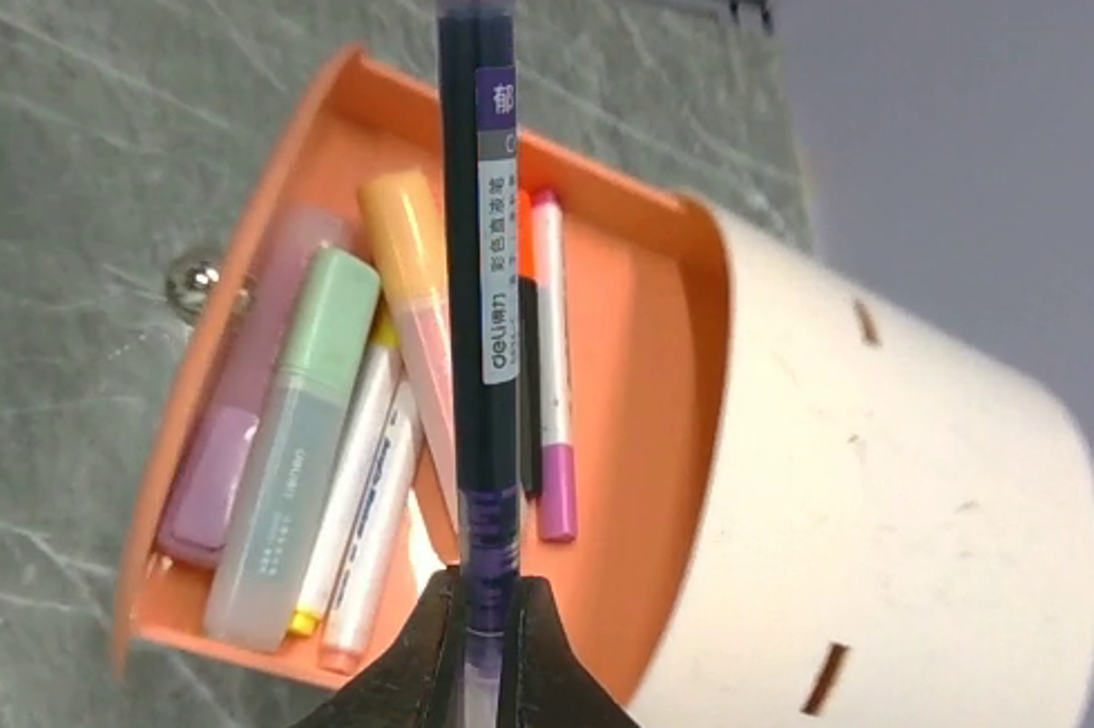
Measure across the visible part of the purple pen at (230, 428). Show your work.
Physical size ≈ 11.8 cm
Opposite edges: (177, 559), (320, 210)
Size in the image = √((320 − 177)² + (559 − 210)²) = 377 px
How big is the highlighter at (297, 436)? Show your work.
Physical size ≈ 11.5 cm
Opposite edges: (240, 643), (348, 256)
Size in the image = √((348 − 240)² + (643 − 256)²) = 402 px
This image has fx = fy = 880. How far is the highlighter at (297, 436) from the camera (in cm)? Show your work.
Distance from the camera = focal length × physical size ÷ size in the image = 880 × 11.5 ÷ 402 = 25.2 cm
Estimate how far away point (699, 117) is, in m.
0.594
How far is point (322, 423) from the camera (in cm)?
25.2
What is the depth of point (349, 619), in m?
0.255
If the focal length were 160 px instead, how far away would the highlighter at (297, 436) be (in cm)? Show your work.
Distance from the camera = focal length × physical size ÷ size in the image = 160 × 11.5 ÷ 402 = 4.6 cm
